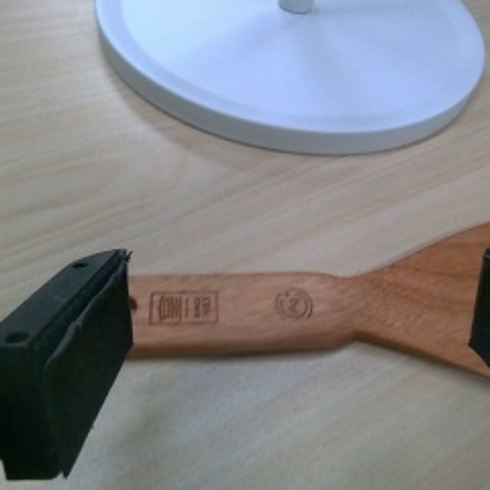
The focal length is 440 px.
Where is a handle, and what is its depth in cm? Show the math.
Pixel: (203, 313)
Endpoints: (240, 273), (242, 351)
Size in the image = √((242 - 240)² + (351 - 273)²) = 78 px
True size ≈ 2.4 cm
Depth = focal length · true size / size in the image = 440 · 2.4 / 78 = 13.5 cm
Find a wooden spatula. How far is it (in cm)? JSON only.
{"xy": [399, 307], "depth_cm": 14.2}
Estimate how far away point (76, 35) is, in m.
0.216
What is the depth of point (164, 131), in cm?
18.5
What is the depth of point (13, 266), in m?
0.141
